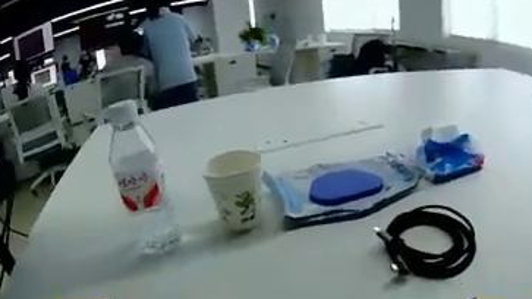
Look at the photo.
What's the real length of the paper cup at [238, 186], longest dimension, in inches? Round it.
around 4 inches
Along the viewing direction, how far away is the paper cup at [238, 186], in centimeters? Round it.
The paper cup at [238, 186] sits about 34 centimeters away.
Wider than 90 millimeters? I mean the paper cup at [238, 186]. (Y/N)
N
